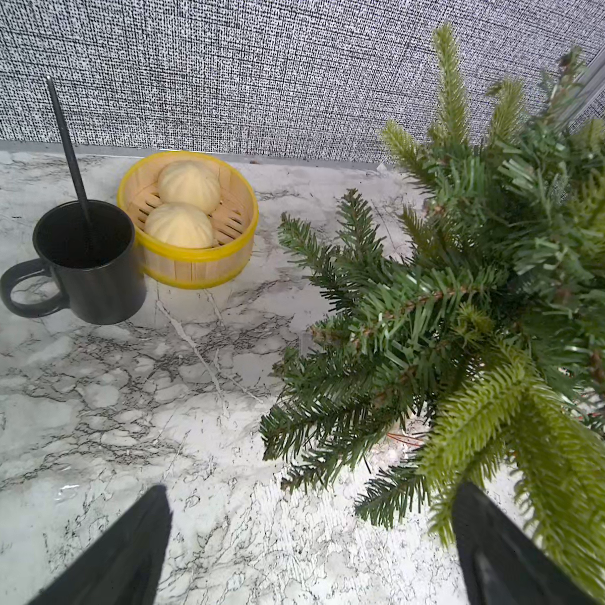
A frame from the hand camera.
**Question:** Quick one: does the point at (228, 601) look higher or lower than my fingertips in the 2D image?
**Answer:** lower

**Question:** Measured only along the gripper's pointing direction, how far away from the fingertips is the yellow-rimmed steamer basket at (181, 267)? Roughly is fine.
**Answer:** approximately 30 centimetres

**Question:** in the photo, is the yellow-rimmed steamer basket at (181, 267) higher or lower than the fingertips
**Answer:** higher

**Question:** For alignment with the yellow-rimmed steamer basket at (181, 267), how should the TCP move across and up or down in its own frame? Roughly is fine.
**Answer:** left 14 centimetres, then down 5 centimetres

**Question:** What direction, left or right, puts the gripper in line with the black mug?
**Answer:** left

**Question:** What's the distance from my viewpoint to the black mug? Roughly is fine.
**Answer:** approximately 30 centimetres

